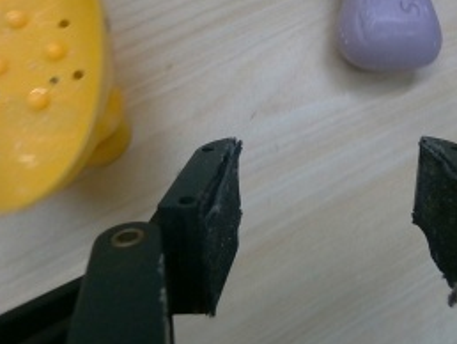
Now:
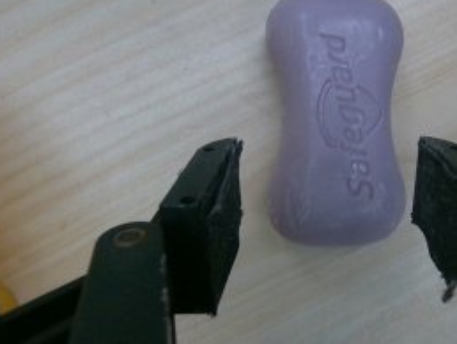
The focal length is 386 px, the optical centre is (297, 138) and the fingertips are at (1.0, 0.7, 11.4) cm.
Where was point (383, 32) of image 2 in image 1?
out of view
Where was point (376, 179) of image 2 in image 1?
[421, 3]
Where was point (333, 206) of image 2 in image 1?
[393, 17]
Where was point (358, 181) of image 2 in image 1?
[408, 3]
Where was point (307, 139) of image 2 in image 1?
out of view
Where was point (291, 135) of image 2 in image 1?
out of view
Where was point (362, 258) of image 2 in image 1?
[407, 101]
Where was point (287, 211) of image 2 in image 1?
[357, 27]
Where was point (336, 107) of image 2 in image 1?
out of view
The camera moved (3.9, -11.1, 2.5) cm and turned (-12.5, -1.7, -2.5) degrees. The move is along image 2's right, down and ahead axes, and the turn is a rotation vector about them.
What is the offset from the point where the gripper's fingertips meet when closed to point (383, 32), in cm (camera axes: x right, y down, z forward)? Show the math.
Same point in image 1: out of view, so can't triangulate
Depth by eye ≈ 13.7 cm
Right of the camera = (x − centre x) × depth ÷ focal length = (383 − 297) × 13.7 ÷ 386 = 3.1 cm
Down from the camera = (y − centre y) × depth ÷ focal length = (32 − 138) × 13.7 ÷ 386 = -3.8 cm
From the fingertips = (right, down, depth) − fingertips = (3.1, -3.8, 13.7) − (1.0, 0.7, 11.4) = (2.1, -4.5, 2.3) cm
Between the fingers? no
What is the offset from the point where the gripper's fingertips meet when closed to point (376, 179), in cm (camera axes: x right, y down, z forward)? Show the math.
Same point in image 1: (421, 3)
Lens distortion: small
With the camera's turn undone = (421, 3) rotated by (12.5, 1.7, 2.5) degrees = (457, -96)
Shift in y = -96 − 179 = -275 px
Pixels from centre = -96 − 138 = -234 px
Depth = (focal length × move down − pixels from centre × move ahead) ÷ shift = (386 × (-11.1) − (-234) × 2.5) ÷ (-275) = (-4284.6 − (-585)) ÷ (-275) = -3699.6 ÷ (-275) = 13.5 cm
Right of the camera = (x − centre x) × depth ÷ focal length = (376 − 297) × 13.5 ÷ 386 = 2.8 cm
Down from the camera = (y − centre y) × depth ÷ focal length = (179 − 138) × 13.5 ÷ 386 = 1.4 cm
From the fingertips = (right, down, depth) − fingertips = (2.8, 1.4, 13.5) − (1.0, 0.7, 11.4) = (1.8, 0.7, 2.1) cm
Between the fingers? no
